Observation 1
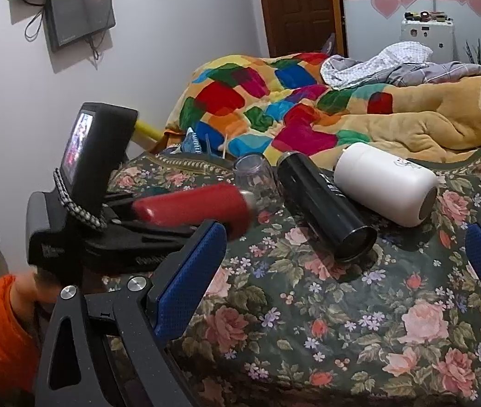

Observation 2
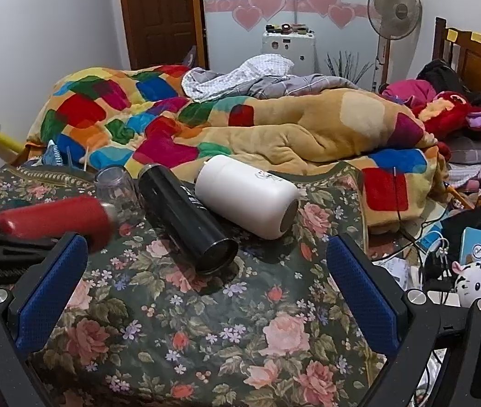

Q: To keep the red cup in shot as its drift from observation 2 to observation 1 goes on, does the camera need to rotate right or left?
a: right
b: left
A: a
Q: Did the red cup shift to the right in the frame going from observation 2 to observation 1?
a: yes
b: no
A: a
